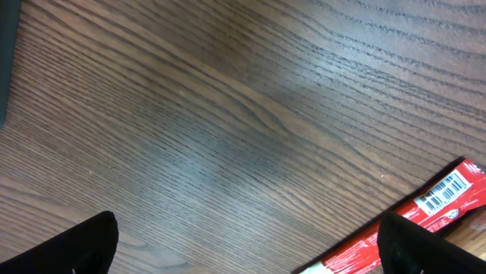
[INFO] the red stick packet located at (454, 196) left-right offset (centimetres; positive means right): +14.2
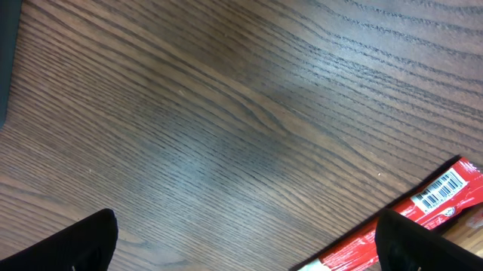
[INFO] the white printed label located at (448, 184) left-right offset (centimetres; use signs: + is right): +14.0
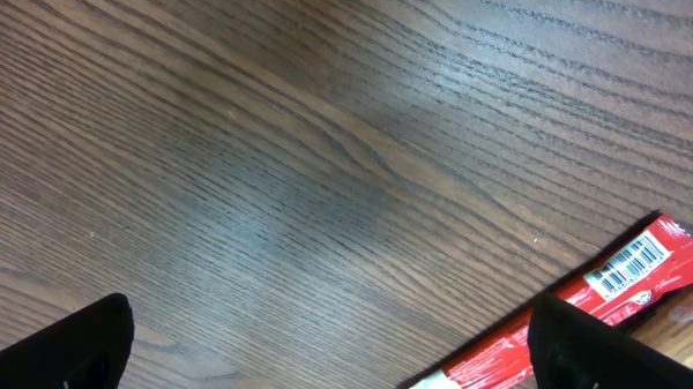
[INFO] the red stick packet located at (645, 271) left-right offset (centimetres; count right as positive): +14.2
